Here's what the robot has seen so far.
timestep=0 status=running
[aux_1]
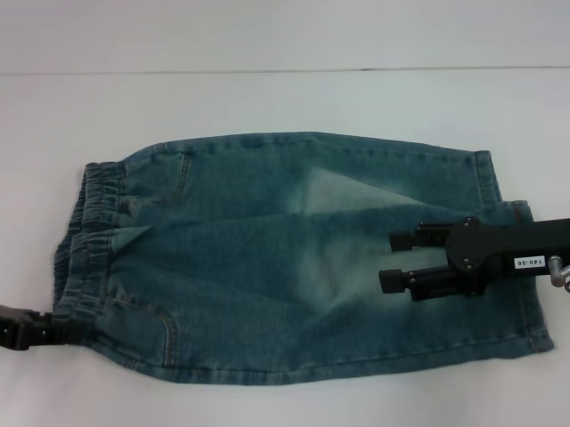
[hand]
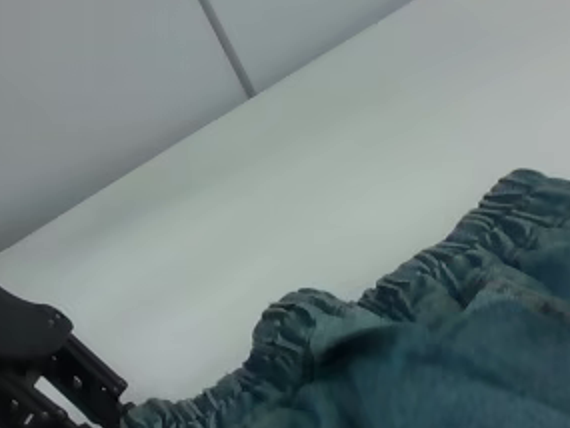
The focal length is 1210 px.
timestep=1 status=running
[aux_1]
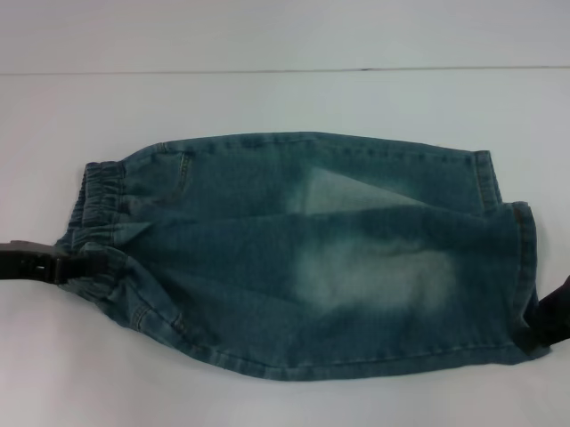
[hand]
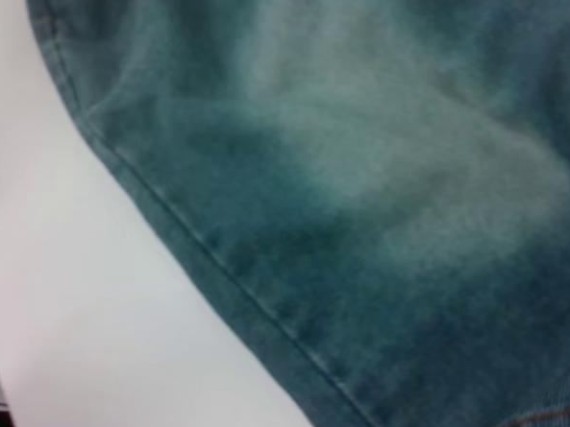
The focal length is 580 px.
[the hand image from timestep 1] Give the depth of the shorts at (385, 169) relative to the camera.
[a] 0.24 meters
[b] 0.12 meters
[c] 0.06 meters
[a] 0.24 meters

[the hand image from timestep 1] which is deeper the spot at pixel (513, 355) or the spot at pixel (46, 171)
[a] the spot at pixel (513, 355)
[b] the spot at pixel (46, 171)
[b] the spot at pixel (46, 171)

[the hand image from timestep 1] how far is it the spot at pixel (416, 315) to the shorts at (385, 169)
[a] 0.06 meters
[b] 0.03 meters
[a] 0.06 meters

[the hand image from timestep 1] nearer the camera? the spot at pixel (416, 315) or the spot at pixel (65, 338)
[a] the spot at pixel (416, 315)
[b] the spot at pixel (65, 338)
[a] the spot at pixel (416, 315)

